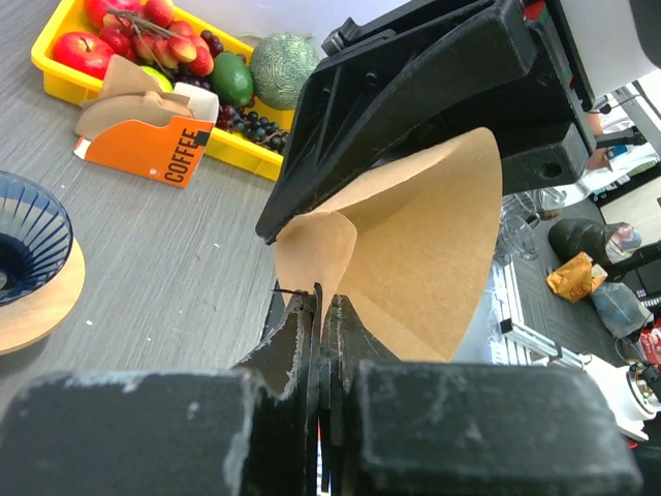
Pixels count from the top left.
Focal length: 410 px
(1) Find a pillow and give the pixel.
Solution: I don't see the pillow anywhere in the frame.
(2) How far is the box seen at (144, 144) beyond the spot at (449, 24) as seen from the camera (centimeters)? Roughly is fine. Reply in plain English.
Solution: Looks like 37cm.
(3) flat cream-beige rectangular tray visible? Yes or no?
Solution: no
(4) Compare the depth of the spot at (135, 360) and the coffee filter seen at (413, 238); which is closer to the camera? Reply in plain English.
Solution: The coffee filter seen at (413, 238), it seems.
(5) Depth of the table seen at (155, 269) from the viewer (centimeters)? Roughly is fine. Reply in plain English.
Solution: Close to 49cm.
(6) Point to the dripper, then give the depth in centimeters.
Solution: (21, 243), 29cm
